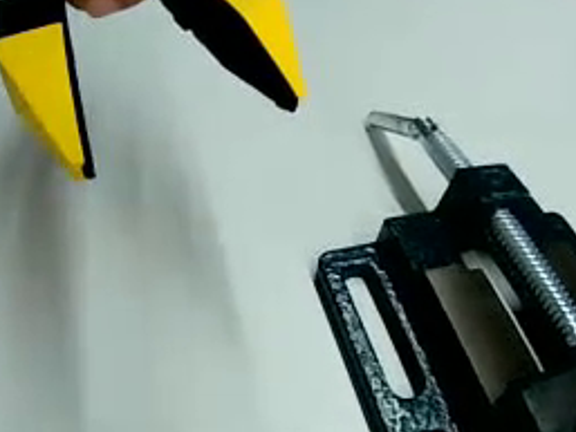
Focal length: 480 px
camera depth of the surface at [442, 301]: 16 centimetres.
camera range to the surface at [59, 296]: 18 centimetres.
distance camera to the surface at [155, 368]: 16 centimetres.
the surface at [523, 52] depth estimate: 40 centimetres.
camera range gap the surface at [364, 99] over the surface at [119, 7]: 11 centimetres.
the surface at [209, 294] depth: 19 centimetres.
the surface at [442, 301]–the surface at [209, 294] distance: 9 centimetres.
